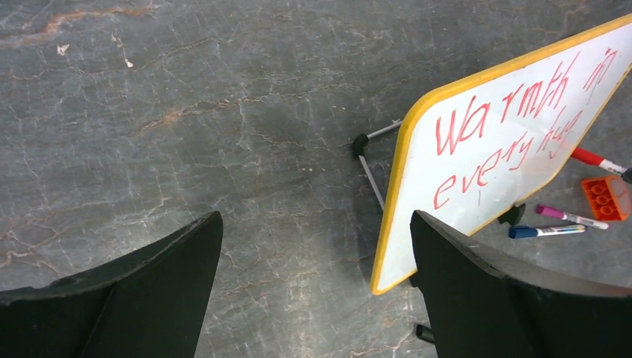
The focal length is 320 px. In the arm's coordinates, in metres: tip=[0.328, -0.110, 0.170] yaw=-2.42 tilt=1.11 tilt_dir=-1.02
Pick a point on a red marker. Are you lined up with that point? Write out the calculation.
Red marker: pixel (611, 167)
Spot straight below the gripper: (260, 233)
Gap right in the picture ≈ 0.386 m
Gap up in the picture ≈ 0.074 m
Picture right, in the arm's axes = (cos(yaw), sin(yaw)) = (cos(-2.42), sin(-2.42)) = (-0.751, -0.661)
Picture up, in the arm's axes = (-sin(yaw), cos(yaw)) = (0.661, -0.751)
Move = gap right × picture right + gap up × picture up = 0.386 × (-0.751, -0.661) + 0.074 × (0.661, -0.751) = (-0.241, -0.311) m
Target = tip + move = (0.328, -0.110) + (-0.241, -0.311) = (0.087, -0.421) m
Distance to move = √((-0.241)² + (-0.311)²) = 0.393 m
Lined up (within 0.02 m)? 0.393 ≥ 0.02, so no
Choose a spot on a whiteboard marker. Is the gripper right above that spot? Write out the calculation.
Whiteboard marker: pixel (545, 210)
Spot straight below the gripper: (260, 233)
Gap right in the picture ≈ 0.366 m
Gap up in the picture ≈ 0.032 m
Picture right, in the arm's axes = (cos(yaw), sin(yaw)) = (cos(-2.42), sin(-2.42)) = (-0.751, -0.661)
Picture up, in the arm's axes = (-sin(yaw), cos(yaw)) = (0.661, -0.751)
Move = gap right × picture right + gap up × picture up = 0.366 × (-0.751, -0.661) + 0.032 × (0.661, -0.751) = (-0.254, -0.266) m
Target = tip + move = (0.328, -0.110) + (-0.254, -0.266) = (0.074, -0.376) m
Distance to move = √((-0.254)² + (-0.266)²) = 0.368 m
Lined up (within 0.02 m)? 0.368 ≥ 0.02, so no
